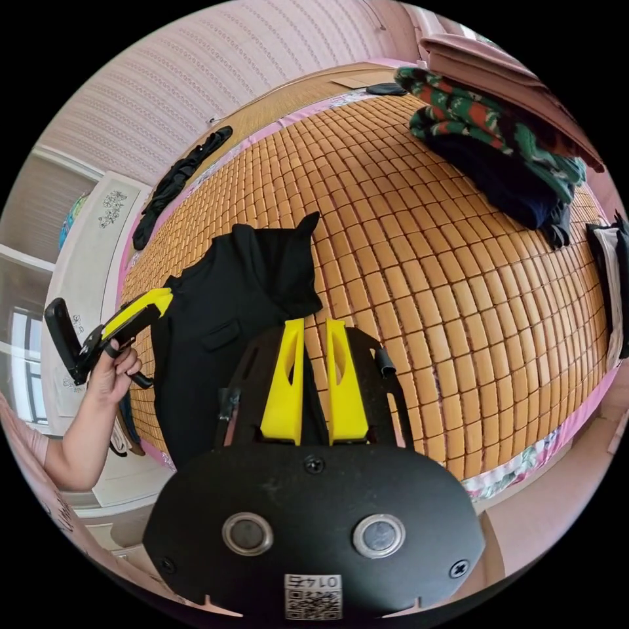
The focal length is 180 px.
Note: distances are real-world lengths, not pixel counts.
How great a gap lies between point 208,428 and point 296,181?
52.7cm

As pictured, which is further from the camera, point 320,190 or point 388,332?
point 320,190

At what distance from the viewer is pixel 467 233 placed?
184 mm

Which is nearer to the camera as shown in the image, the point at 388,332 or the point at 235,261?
the point at 388,332

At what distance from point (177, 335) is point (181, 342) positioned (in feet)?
0.087

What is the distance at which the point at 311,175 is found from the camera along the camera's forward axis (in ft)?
0.962

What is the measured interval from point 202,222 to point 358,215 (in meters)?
0.442

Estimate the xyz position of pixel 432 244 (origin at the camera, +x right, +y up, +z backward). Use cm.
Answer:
(15.4, 10.1, -20.2)

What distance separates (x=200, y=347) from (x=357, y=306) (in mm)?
316

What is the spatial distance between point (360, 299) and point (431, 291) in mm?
91

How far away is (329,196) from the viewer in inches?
10.62

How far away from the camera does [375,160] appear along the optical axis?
0.822 feet

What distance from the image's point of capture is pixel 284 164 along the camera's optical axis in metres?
0.332

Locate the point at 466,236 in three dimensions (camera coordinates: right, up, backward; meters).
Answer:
(0.207, 0.117, -0.184)

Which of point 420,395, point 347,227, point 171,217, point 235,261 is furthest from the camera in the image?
point 171,217

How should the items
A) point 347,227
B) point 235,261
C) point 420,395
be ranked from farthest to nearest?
point 235,261, point 347,227, point 420,395

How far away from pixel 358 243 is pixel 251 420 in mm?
247

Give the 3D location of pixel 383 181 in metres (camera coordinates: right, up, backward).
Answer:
(0.112, 0.232, -0.240)

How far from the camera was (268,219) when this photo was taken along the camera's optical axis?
31.6cm

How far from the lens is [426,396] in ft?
0.592

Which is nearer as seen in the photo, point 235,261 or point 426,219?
point 426,219

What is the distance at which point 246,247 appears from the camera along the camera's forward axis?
0.312 m

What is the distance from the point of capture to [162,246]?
52.3 centimetres
